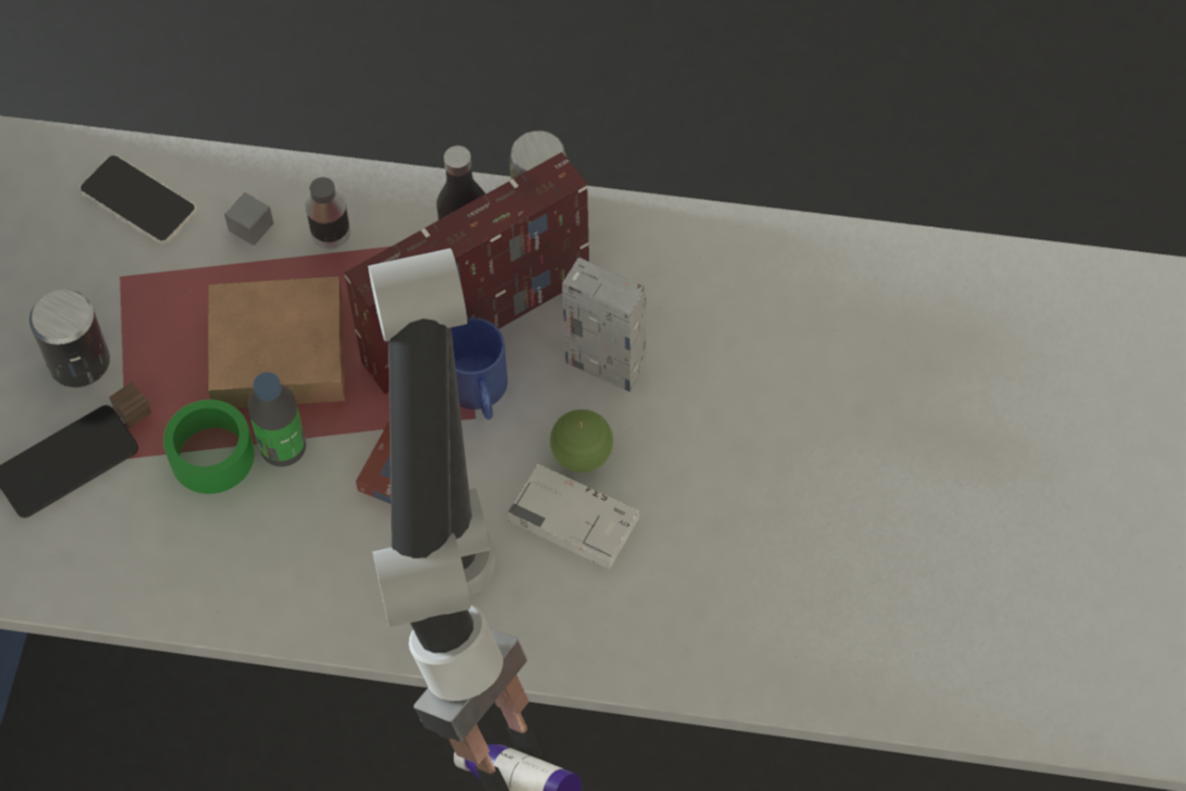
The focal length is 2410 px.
camera range to the cube near column 130, row 405: 2.80 meters.
the phone near column 66, row 460 camera range: 2.79 meters.
distance from camera to the bottle near column 276, row 420: 2.70 meters.
greater camera distance (point column 852, row 765, point column 571, row 480): Point column 852, row 765.
distance camera to point column 354, row 752: 3.54 meters.
